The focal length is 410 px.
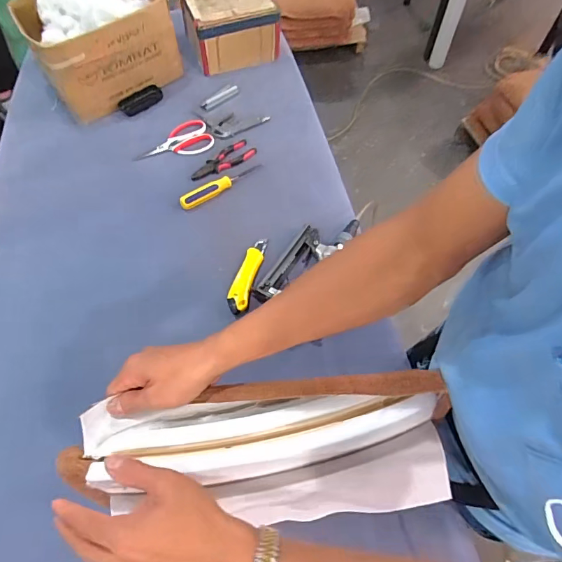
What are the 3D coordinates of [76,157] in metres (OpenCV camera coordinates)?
(-0.475, -0.286, 0.907)

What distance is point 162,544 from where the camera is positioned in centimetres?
31.6

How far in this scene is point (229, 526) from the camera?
32.5 centimetres

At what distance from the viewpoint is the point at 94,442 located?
16.10 inches

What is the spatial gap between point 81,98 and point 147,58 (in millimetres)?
185

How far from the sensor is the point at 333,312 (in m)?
0.410

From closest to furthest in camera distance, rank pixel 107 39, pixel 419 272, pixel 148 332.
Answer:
pixel 419 272 < pixel 148 332 < pixel 107 39

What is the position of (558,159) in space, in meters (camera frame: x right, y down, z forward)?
(0.163, -0.072, 0.255)

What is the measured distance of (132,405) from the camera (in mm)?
405

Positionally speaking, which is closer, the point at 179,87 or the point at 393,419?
the point at 393,419

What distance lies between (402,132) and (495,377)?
2.195 metres

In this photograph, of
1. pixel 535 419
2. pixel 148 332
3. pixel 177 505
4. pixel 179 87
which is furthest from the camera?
pixel 179 87

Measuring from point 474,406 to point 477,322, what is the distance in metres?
0.077

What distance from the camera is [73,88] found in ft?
2.928

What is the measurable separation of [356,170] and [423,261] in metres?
1.628

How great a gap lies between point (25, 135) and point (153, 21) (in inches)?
16.59

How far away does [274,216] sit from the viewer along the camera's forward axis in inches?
32.56

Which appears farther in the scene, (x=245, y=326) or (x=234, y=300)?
(x=234, y=300)

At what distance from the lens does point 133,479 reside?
341mm

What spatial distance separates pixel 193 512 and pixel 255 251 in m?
0.501

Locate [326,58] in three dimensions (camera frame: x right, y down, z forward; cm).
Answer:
(23.4, -119.3, 219.7)

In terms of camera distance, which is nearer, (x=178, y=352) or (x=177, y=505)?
(x=177, y=505)

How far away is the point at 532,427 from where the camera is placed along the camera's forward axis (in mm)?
299
